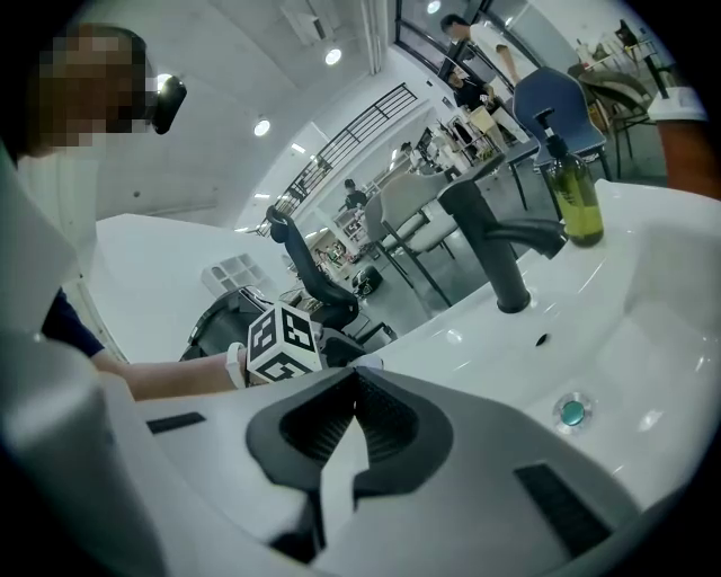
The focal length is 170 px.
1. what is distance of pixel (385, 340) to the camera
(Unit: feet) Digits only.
3.8
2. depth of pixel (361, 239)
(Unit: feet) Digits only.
14.8
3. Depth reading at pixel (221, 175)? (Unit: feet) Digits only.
11.6
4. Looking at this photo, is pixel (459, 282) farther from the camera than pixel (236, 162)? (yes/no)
no
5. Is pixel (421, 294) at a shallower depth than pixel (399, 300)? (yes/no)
yes
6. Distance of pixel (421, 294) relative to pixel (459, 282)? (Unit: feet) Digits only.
1.0
